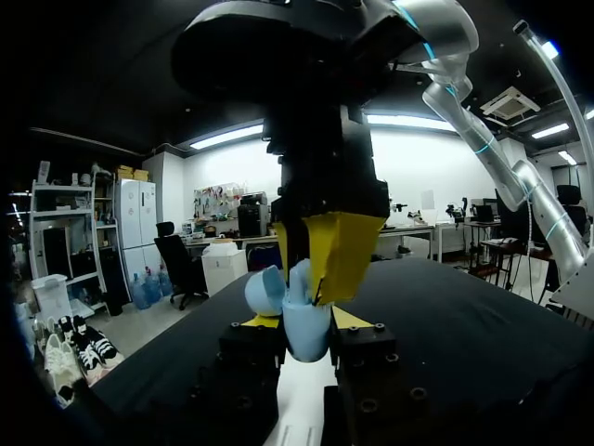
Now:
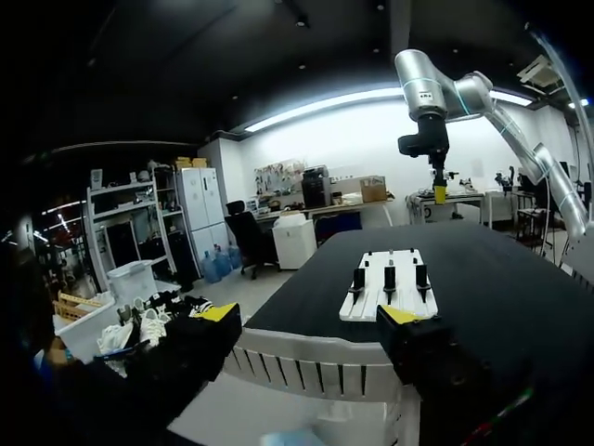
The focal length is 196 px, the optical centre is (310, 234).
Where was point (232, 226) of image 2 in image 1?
[160, 249]
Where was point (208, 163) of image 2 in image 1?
[149, 176]
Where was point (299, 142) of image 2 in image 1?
[242, 165]
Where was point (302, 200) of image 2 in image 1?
[237, 227]
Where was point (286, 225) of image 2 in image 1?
[216, 254]
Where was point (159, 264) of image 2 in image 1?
[89, 280]
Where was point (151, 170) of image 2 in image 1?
[93, 175]
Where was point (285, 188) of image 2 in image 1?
[222, 213]
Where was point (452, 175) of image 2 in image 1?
[400, 207]
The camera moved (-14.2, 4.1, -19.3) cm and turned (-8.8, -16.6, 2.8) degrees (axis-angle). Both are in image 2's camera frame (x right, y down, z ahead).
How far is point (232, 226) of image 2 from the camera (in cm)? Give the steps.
In image 1: (160, 249)
Lens distortion: too large to triangulate
Depth by eye ~ 246.4 cm
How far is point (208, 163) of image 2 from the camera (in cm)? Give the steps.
In image 1: (149, 176)
Lens distortion: too large to triangulate
Depth by eye ~ 346.9 cm
